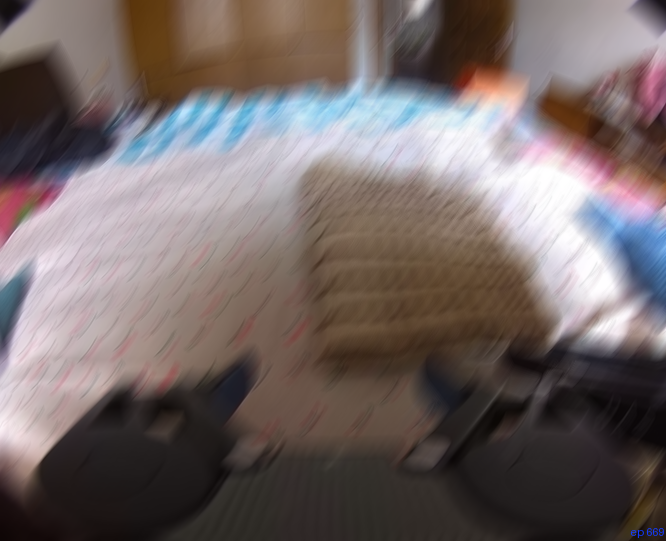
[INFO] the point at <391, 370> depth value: 8 inches.
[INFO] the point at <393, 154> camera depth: 18 inches.
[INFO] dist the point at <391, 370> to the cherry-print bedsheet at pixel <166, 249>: 11 inches.
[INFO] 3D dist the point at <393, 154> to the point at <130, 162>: 23 inches.
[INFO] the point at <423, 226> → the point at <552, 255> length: 6 inches.
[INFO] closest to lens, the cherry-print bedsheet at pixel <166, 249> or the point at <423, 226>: The point at <423, 226>.
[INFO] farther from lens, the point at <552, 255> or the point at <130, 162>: The point at <130, 162>.
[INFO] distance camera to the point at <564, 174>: 16 inches.
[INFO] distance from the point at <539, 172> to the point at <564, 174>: 3 inches.
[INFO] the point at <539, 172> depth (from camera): 16 inches.
